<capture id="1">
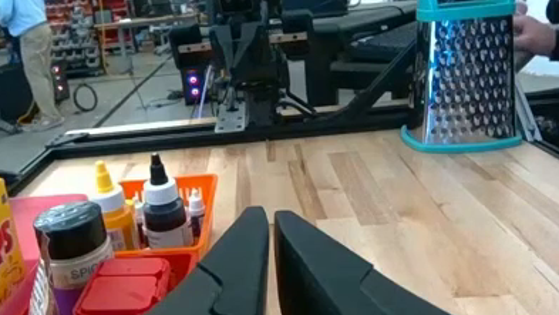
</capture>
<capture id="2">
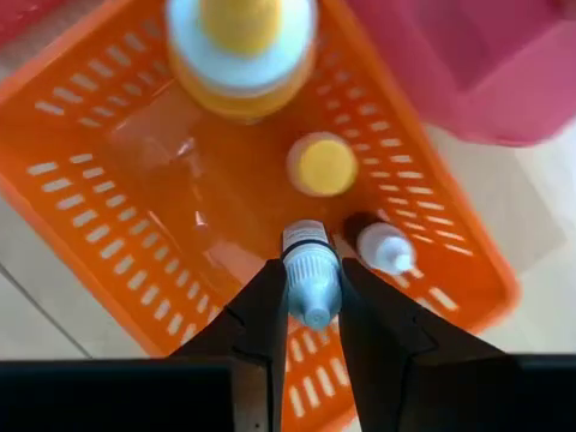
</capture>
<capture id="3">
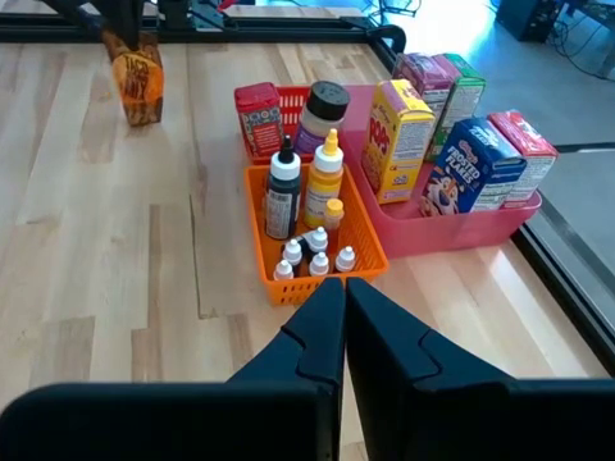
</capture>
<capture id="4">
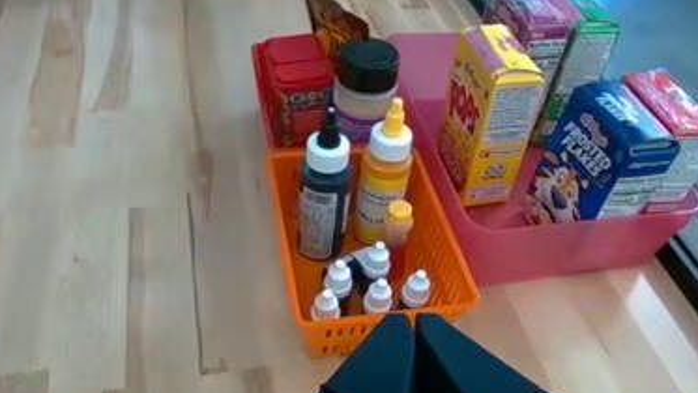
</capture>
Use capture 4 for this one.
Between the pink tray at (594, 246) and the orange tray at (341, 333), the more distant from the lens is the pink tray.
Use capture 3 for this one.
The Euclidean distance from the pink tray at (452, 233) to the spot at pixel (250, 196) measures 21.4 cm.
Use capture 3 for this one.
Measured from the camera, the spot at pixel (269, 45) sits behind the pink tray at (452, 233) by 32.2 cm.
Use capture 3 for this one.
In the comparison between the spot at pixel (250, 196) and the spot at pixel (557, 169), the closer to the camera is the spot at pixel (250, 196).
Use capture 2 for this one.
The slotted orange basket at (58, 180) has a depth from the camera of 13.1 cm.
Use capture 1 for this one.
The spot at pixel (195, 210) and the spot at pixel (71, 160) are 37.1 cm apart.
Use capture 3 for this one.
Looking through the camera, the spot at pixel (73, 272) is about 39.7 cm away.
